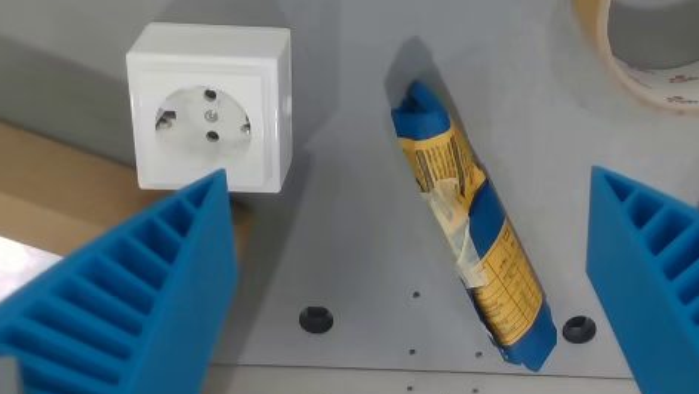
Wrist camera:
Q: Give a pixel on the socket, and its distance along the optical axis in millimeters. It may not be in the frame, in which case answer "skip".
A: 209,107, 387 millimetres
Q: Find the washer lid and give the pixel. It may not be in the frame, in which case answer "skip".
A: skip
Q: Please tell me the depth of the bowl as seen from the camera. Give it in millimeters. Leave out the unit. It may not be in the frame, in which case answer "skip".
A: skip
